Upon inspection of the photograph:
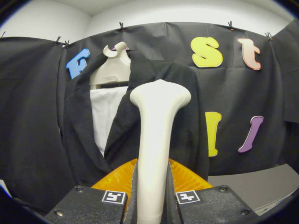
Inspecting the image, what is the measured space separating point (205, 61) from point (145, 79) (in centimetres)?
53.4

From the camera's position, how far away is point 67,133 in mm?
301

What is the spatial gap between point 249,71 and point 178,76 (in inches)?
24.65

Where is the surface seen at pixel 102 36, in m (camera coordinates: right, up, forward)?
(-0.374, 0.664, 0.724)

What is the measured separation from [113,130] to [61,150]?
0.852 metres

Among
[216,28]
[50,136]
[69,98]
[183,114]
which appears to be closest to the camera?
[183,114]

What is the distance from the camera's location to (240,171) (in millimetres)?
596

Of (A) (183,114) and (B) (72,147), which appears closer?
(A) (183,114)

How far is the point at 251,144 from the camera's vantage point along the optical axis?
1.862 feet

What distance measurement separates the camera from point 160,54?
653 mm

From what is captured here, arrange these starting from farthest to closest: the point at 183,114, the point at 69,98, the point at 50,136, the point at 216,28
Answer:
the point at 50,136 > the point at 216,28 > the point at 69,98 > the point at 183,114

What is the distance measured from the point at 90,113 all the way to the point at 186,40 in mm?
703

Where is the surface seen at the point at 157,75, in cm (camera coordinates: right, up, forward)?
(1.7, 9.1, 25.4)

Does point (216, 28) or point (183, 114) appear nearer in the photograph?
point (183, 114)

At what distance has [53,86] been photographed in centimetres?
71.4

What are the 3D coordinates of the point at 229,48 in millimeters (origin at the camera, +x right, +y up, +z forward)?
(492, 456, 545)

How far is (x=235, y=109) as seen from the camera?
577mm

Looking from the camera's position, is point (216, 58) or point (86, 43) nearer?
point (216, 58)

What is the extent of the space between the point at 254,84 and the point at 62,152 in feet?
4.832

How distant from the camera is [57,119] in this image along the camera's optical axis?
0.755 m

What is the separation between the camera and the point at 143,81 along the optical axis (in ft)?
0.833

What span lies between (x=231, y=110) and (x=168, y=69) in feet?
1.766

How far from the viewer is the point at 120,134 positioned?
0.249 m
